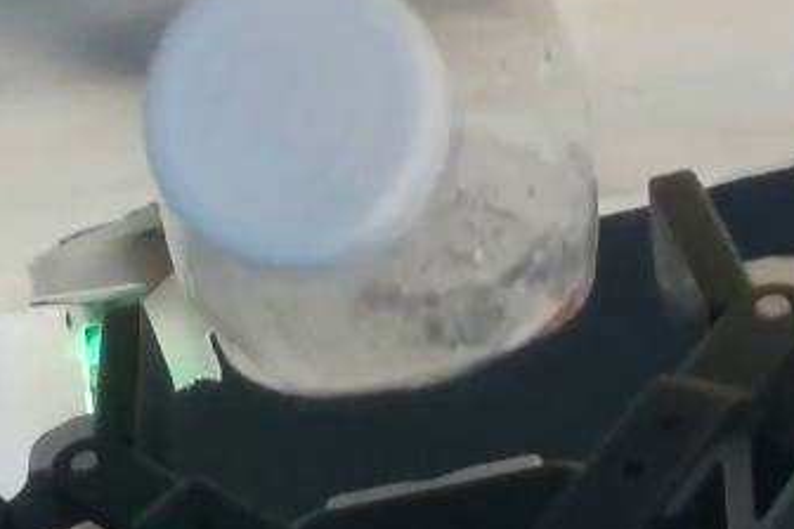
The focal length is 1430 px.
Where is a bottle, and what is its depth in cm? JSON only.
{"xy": [376, 180], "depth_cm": 14.9}
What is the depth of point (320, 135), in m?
0.151
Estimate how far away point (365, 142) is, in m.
0.150
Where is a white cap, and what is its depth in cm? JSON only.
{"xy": [298, 112], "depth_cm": 15.1}
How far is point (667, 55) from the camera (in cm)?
35.2
